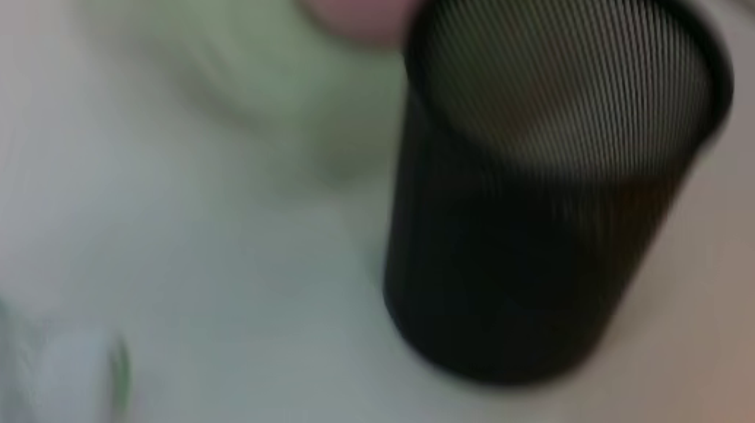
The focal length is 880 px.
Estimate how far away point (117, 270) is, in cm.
32.4
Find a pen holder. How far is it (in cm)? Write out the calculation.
Position in the image: (552, 219)
Edge pixels: (408, 94), (654, 234)
Apparent size = sqrt((654 - 408)**2 + (234 - 94)**2) = 283 px
Real size ~ 7.8 cm
Distance = focal length * real size / apparent size = 880 * 7.8 / 283 = 24.3 cm
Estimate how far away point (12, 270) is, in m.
0.322
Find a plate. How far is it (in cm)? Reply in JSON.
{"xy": [209, 50], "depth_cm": 38.2}
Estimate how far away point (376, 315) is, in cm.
32.0
